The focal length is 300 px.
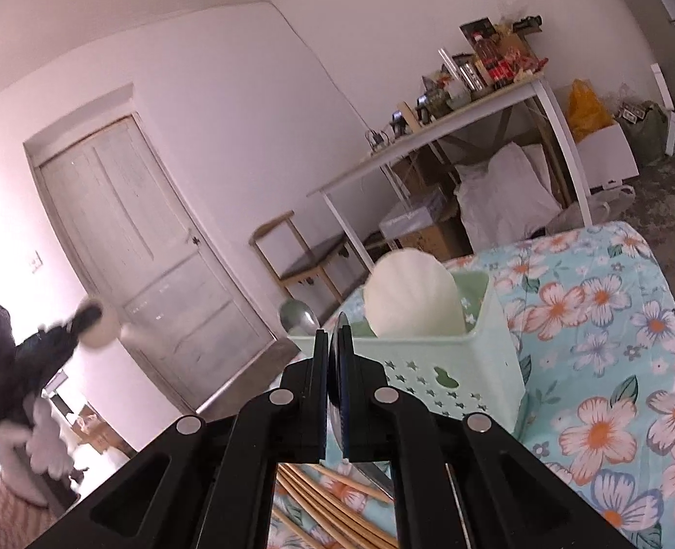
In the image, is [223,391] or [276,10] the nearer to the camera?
[223,391]

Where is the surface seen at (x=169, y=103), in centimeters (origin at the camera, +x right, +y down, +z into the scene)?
(-111.1, -112.5, 152.0)

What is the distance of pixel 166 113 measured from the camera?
4.957ft

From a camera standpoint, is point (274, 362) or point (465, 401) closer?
point (465, 401)

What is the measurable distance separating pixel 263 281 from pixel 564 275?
169.5 centimetres

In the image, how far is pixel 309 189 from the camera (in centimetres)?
205.7

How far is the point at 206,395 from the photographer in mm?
1701

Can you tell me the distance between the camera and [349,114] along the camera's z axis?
2.400m

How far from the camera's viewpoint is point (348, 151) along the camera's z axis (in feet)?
7.636

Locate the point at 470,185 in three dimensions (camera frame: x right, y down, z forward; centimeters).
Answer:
(62.7, -41.3, 127.2)

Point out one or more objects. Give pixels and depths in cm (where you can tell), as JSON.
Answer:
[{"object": "metal spoon", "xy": [340, 333]}, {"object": "green basket", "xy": [441, 372], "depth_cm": 16.9}, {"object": "chair", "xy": [305, 260]}, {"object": "floral cloth", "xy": [626, 382]}, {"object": "door", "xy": [149, 255], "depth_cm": 159.1}]

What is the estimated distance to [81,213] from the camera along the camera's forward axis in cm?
131.6

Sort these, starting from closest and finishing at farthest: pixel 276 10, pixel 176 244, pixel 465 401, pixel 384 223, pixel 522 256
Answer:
1. pixel 465 401
2. pixel 522 256
3. pixel 384 223
4. pixel 176 244
5. pixel 276 10

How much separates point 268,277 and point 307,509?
1.662 metres

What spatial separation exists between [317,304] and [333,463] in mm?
1716

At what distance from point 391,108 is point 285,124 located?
892 mm

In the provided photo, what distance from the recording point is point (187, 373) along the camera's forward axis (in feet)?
5.418

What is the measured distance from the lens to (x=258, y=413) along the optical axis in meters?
0.069
